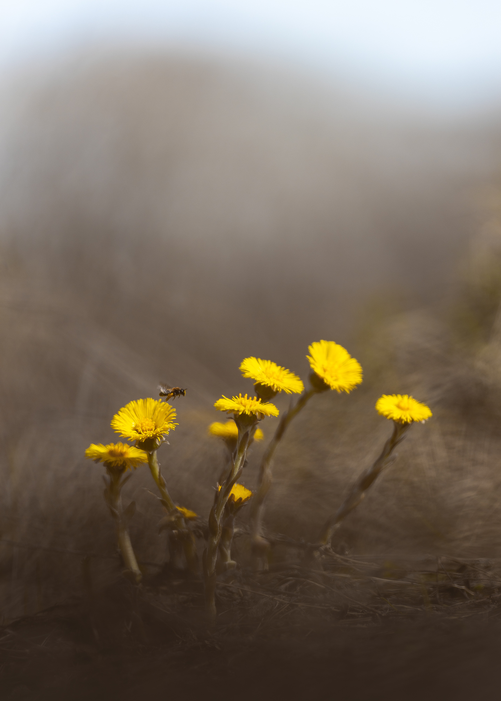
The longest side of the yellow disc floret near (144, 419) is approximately 25 millimetres.
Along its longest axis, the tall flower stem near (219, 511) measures 77 millimetres.
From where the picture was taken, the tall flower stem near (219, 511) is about 173 millimetres away.
